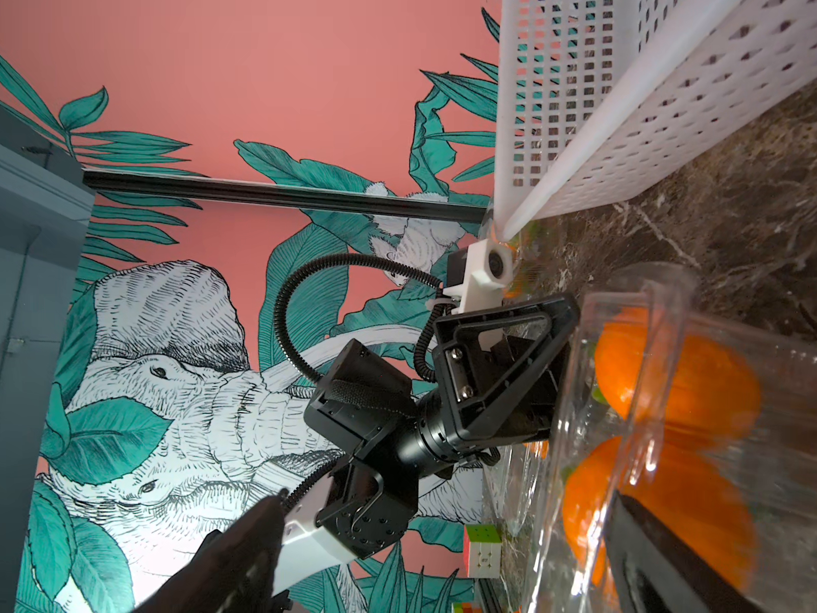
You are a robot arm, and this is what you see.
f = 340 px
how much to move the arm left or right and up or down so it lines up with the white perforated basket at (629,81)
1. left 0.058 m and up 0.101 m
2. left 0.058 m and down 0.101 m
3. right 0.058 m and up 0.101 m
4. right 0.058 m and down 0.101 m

3

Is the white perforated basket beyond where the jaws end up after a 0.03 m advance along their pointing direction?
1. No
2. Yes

2

